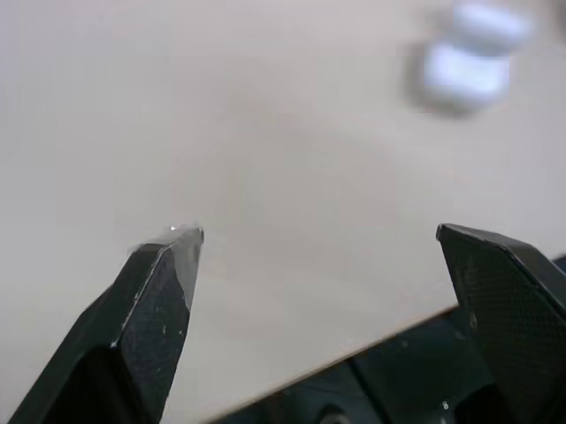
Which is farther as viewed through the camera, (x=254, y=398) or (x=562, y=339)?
(x=254, y=398)

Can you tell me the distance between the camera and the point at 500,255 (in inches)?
2.85

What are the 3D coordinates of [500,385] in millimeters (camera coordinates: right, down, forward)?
(45, 36, 71)

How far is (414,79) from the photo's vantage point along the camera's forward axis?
0.655 feet

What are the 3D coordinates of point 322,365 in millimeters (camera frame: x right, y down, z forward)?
(22, 81, 186)

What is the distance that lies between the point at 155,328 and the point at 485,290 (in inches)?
2.78

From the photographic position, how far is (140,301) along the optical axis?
0.063 metres

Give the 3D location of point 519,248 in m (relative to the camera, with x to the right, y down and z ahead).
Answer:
(0.050, 0.007, 0.072)

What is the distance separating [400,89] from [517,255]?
0.153 meters

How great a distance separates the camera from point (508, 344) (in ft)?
0.225

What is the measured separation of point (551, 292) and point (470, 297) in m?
0.024

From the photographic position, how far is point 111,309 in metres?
0.061

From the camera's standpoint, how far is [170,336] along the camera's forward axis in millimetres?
74

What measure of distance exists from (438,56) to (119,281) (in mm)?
211

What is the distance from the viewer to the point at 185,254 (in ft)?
0.283

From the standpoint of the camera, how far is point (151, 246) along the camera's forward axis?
7.7 centimetres

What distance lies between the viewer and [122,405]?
61mm

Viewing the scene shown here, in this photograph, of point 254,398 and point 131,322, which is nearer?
point 131,322

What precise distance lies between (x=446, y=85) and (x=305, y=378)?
186 mm
